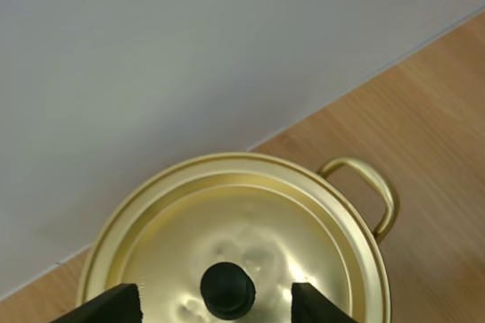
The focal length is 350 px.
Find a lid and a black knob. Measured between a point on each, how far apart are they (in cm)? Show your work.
Lid: at (215, 238), depth ≈ 20.6 cm
Black knob: at (226, 287), depth ≈ 16.9 cm
Offset across the image ≈ 2.3 cm
Depth offset = 20.6 - 16.9 = 3.7 cm
Total distance = sqrt(offset across the image^2 + depth offset^2) = sqrt(2.3^2 + 3.7^2) = 4.4 cm
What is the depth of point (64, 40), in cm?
13.3
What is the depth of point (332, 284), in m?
0.195
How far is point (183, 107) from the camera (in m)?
0.208
